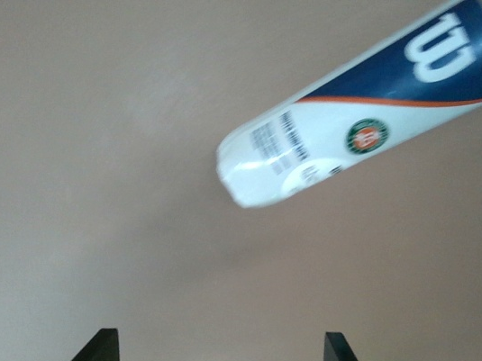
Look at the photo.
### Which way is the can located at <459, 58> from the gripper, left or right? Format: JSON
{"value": "right"}

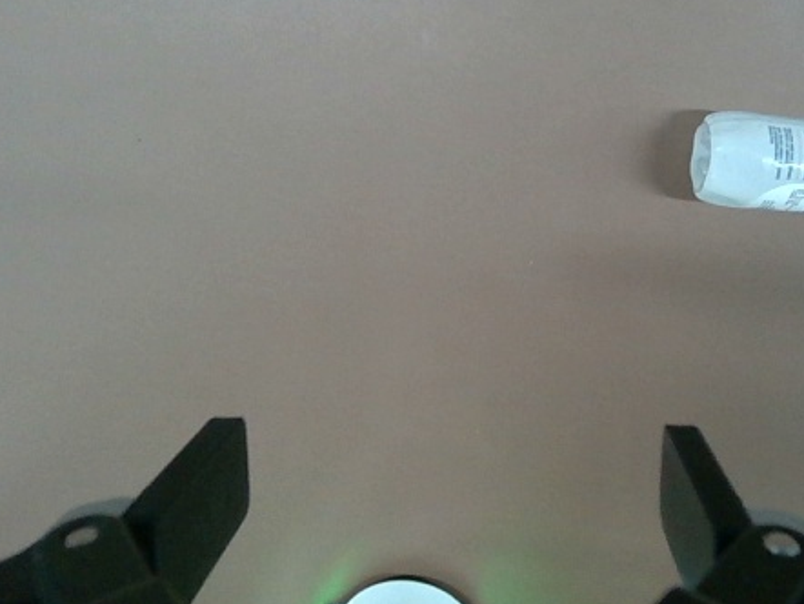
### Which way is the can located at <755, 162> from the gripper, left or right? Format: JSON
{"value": "right"}

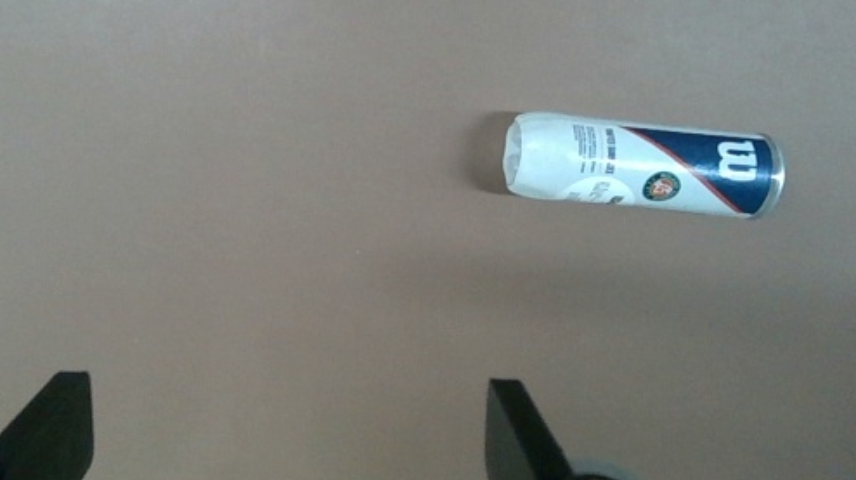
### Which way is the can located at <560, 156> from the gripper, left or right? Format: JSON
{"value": "right"}

